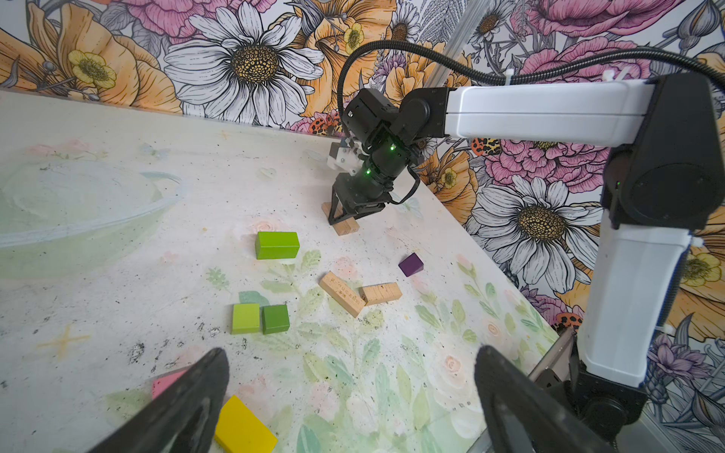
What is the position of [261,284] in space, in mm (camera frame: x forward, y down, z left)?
(362, 89, 131)

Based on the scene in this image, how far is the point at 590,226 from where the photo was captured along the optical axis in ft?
1.927

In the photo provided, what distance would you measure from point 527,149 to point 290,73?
2.102ft

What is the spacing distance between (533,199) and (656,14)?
15.14 inches

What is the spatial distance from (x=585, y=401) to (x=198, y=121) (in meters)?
0.806

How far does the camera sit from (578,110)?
0.878 ft

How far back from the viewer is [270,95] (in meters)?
0.647

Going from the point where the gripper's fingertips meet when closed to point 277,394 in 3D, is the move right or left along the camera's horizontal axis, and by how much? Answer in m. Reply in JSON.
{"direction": "left", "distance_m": 0.084}

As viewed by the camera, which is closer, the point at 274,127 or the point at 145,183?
the point at 145,183

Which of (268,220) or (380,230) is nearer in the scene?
(268,220)

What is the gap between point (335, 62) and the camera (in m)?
0.669

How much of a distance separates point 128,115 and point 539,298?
3.330 ft

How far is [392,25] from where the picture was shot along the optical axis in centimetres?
67.4

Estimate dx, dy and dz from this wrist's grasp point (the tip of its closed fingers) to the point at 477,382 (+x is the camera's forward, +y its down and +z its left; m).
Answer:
(0.004, 0.008, -0.049)

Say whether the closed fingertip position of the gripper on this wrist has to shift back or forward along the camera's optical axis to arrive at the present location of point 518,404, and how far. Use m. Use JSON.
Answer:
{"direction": "back", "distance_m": 0.020}

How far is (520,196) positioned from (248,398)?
748 millimetres

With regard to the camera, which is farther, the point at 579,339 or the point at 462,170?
the point at 462,170

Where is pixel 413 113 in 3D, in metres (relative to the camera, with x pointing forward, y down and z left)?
(0.335, -0.128, -0.078)

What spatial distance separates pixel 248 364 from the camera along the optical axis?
0.290 m

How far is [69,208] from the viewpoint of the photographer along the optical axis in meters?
0.323

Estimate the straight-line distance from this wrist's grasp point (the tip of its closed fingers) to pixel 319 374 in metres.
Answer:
0.258

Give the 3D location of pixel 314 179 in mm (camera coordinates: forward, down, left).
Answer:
(590, -83, 91)

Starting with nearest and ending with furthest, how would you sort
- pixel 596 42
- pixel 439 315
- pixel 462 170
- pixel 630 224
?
1. pixel 630 224
2. pixel 439 315
3. pixel 596 42
4. pixel 462 170

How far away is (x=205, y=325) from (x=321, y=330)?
0.143 meters

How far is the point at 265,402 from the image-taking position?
273 millimetres

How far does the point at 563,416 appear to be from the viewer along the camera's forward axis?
0.063 metres

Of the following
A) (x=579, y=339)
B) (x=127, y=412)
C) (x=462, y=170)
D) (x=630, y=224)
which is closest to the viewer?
(x=127, y=412)
